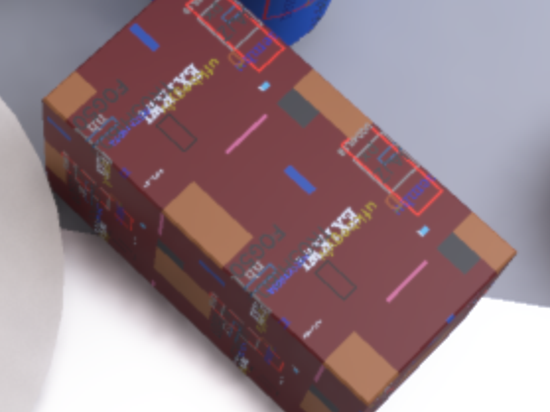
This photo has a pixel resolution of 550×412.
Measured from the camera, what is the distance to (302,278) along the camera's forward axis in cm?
46.5

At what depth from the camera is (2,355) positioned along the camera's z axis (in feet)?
1.652

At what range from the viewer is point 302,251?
46.8cm

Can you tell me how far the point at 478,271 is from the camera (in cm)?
47.2

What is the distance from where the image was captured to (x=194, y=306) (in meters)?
0.513

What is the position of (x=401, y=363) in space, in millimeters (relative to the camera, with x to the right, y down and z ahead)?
(35, 44, 460)

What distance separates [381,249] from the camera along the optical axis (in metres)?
0.471

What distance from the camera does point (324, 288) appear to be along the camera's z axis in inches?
18.30

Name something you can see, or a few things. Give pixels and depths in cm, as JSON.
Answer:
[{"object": "box", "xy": [267, 207], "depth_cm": 47.1}]

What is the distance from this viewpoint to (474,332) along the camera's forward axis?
0.540 meters
